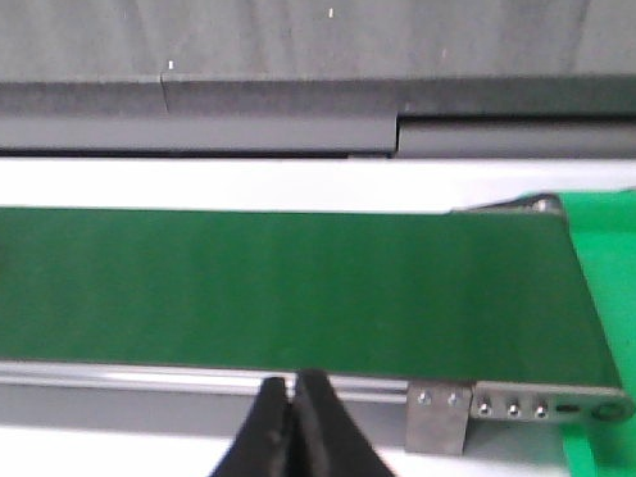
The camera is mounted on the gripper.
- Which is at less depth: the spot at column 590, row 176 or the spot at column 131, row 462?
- The spot at column 131, row 462
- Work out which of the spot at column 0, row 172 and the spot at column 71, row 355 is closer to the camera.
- The spot at column 71, row 355
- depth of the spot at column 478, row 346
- 35.5 cm
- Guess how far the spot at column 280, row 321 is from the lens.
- 37.5 cm
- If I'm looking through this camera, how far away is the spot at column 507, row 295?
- 38.5 cm
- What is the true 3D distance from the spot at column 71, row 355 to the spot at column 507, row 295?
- 25.9 cm
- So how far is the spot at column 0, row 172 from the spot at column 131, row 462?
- 39.0 cm
